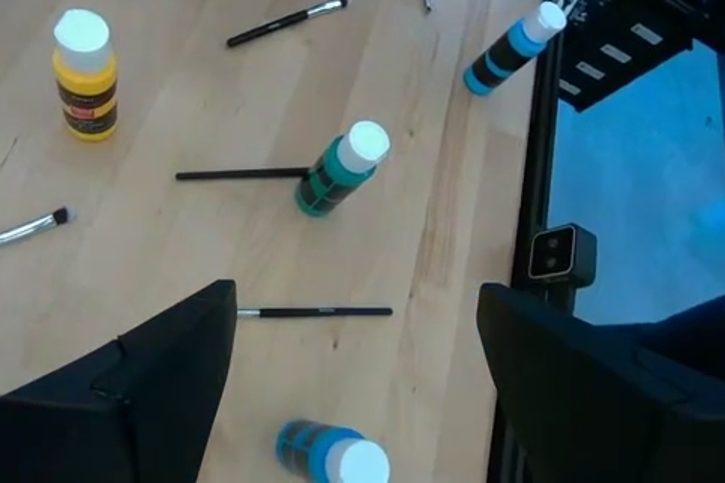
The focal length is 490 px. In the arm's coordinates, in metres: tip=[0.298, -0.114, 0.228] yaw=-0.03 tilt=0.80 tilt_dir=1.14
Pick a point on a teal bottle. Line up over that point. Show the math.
Teal bottle: pixel (344, 168)
Where the gripper would land: (191, 369)
Gap right in the image ≈ 0.072 m
Gap up in the image ≈ 0.119 m
Image right, in the arm's axes = (cos(yaw), sin(yaw)) = (cos(-0.03), sin(-0.03)) = (1.000, -0.030)
Image up, in the arm's axes = (-sin(yaw), cos(yaw)) = (0.030, 1.000)
Move = gap right · image right + gap up · image up = 0.072 · (1.000, -0.030) + 0.119 · (0.030, 1.000) = (0.076, 0.117) m
Target = tip + move = (0.298, -0.114) + (0.076, 0.117) = (0.374, 0.003) m
Length of the move = √(0.076² + 0.117²) = 0.140 m
Lined up already (within 0.02 m)? 0.140 ≥ 0.02, so no
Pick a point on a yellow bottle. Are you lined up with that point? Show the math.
Yellow bottle: pixel (84, 57)
Where the gripper would land: (191, 369)
Gap right in the image ≈ -0.084 m
Gap up in the image ≈ 0.150 m
Image right, in the arm's axes = (cos(yaw), sin(yaw)) = (cos(-0.03), sin(-0.03)) = (1.000, -0.030)
Image up, in the arm's axes = (-sin(yaw), cos(yaw)) = (0.030, 1.000)
Move = gap right · image right + gap up · image up = -0.084 · (1.000, -0.030) + 0.150 · (0.030, 1.000) = (-0.080, 0.153) m
Target = tip + move = (0.298, -0.114) + (-0.080, 0.153) = (0.218, 0.039) m
Length of the move = √((-0.080)² + 0.153²) = 0.173 m
Lined up (within 0.02 m)? 0.173 ≥ 0.02, so no
